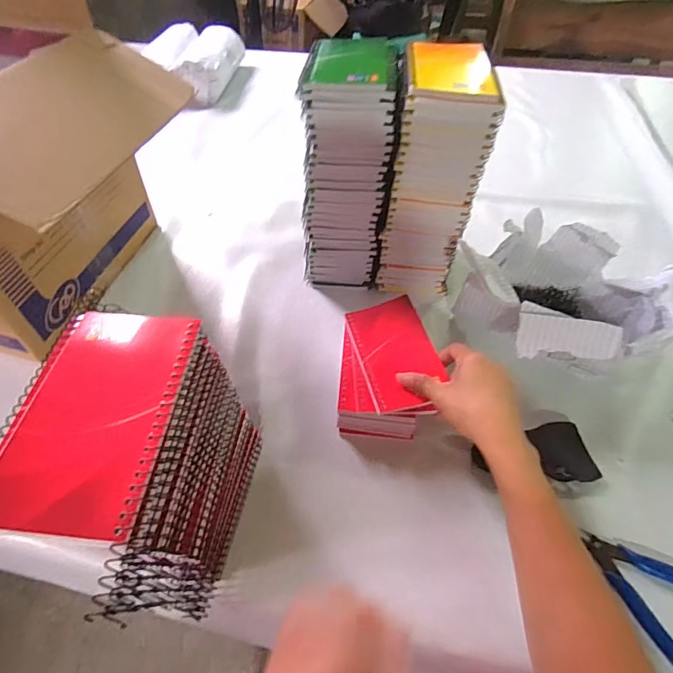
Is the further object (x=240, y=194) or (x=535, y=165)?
(x=535, y=165)

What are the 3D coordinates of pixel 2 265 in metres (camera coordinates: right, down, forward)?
(-0.347, -0.074, 0.407)

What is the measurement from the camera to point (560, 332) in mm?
437

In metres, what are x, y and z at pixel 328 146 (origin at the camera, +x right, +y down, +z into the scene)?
(-0.010, -0.208, 0.433)

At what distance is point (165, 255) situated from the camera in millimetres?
614

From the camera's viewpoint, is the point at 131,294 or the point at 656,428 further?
the point at 131,294

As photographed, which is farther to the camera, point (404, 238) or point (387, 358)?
point (404, 238)

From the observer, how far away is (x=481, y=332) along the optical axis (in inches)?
21.58

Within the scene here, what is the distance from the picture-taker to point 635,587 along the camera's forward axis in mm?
398

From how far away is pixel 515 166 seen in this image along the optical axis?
2.638 feet

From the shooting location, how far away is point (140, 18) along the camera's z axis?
156.6 cm

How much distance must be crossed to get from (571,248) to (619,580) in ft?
1.17

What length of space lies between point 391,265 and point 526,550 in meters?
0.35

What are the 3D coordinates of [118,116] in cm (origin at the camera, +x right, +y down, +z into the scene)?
(-22.3, -22.6, 39.3)

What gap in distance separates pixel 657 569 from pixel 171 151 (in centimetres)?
87.3

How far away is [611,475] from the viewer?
45.5cm

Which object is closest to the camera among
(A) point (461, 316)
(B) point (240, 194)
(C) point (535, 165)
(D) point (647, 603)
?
(D) point (647, 603)

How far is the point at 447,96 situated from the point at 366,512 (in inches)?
16.05

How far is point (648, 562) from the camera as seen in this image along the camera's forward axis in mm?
407

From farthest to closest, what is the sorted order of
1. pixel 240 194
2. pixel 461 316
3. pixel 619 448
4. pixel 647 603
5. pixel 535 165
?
pixel 535 165
pixel 240 194
pixel 461 316
pixel 619 448
pixel 647 603

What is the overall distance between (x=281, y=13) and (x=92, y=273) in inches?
53.78

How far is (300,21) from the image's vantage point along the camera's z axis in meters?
1.66

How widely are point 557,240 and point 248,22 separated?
149.4cm
